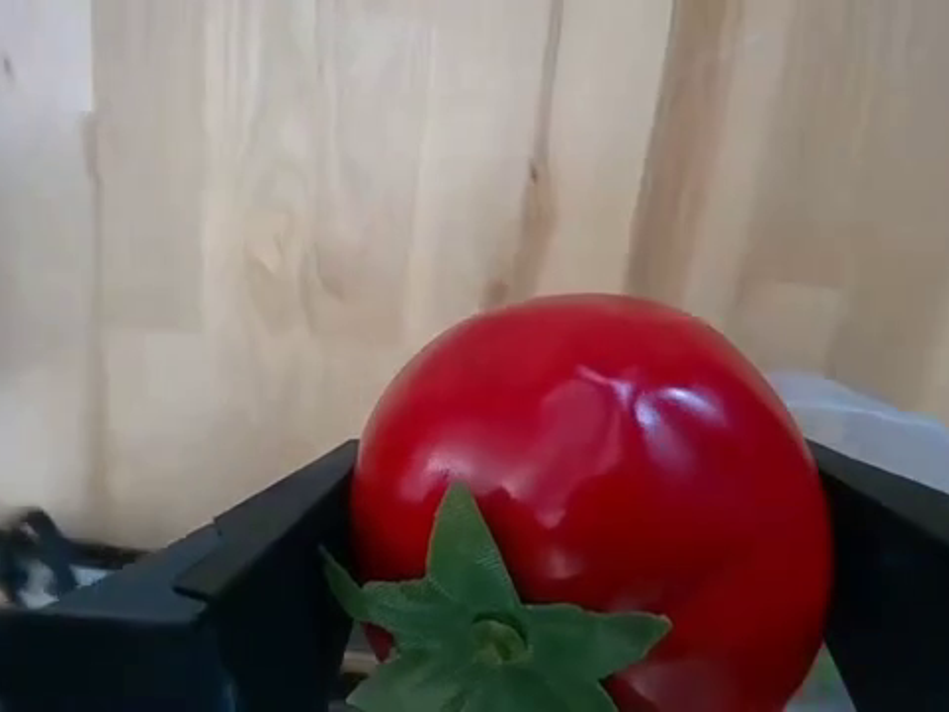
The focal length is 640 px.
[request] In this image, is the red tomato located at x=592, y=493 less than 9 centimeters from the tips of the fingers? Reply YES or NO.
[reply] YES.
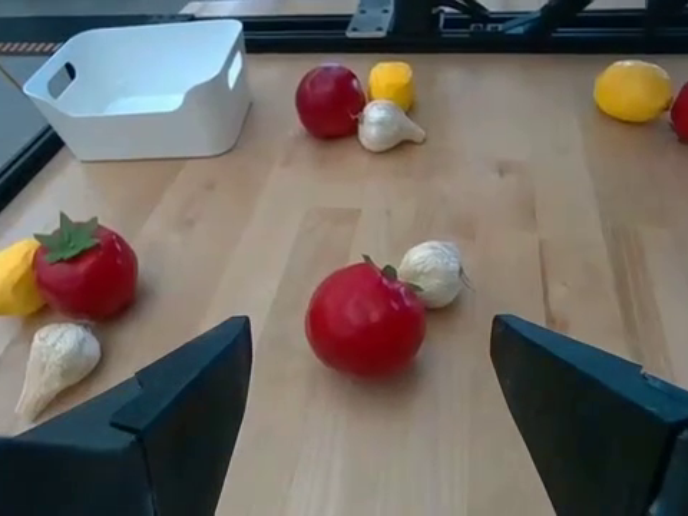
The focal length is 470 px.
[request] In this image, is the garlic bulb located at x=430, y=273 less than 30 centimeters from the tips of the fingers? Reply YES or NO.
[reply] YES.
